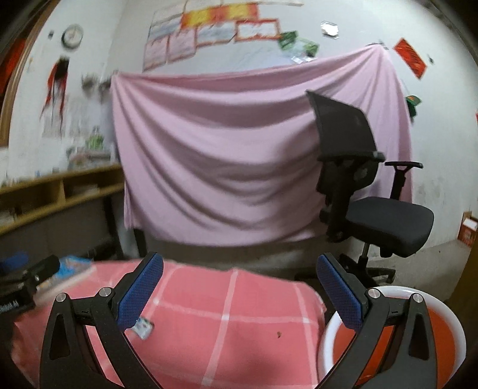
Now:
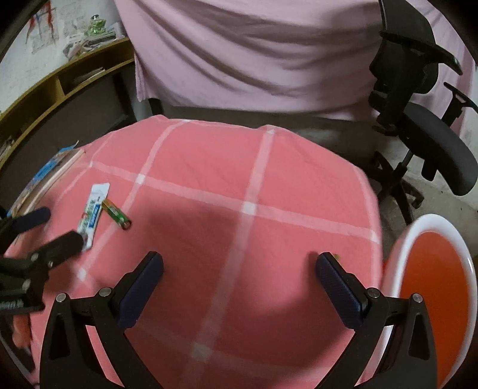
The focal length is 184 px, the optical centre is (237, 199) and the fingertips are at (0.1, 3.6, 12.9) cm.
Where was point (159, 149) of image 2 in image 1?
[166, 285]
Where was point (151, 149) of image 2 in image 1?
[159, 284]
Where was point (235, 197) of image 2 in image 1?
[216, 312]
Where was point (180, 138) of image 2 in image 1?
[178, 279]
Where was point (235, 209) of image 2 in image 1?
[217, 318]
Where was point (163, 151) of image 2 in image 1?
[168, 286]
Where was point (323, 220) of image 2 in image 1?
[271, 317]
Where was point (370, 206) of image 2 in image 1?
[303, 304]
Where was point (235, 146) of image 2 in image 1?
[214, 284]
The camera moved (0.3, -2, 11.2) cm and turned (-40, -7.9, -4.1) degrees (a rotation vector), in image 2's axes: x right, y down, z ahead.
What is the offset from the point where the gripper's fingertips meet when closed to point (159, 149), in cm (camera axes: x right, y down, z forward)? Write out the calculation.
Same point in image 1: (166, 285)
Lens distortion: too large to triangulate
Estimated depth ≈ 16.7 cm
Right of the camera ≈ -7.7 cm
Down from the camera ≈ -5.0 cm
From the fingertips = (right, down, depth) - fingertips = (-7.7, -5.0, 16.7) - (0.1, 3.6, 12.9) = (-7.8, -8.6, 3.8) cm
Is that point where the fingertips would close? no
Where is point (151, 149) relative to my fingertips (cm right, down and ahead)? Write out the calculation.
Same point in image 1: (159, 284)
Lens distortion: too large to triangulate
Estimated depth ≈ 16.9 cm
Right of the camera ≈ -8.9 cm
Down from the camera ≈ -5.1 cm
From the fingertips = (right, down, depth) - fingertips = (-8.9, -5.1, 16.9) - (0.1, 3.6, 12.9) = (-9.0, -8.7, 4.0) cm
Is that point where the fingertips would close? no
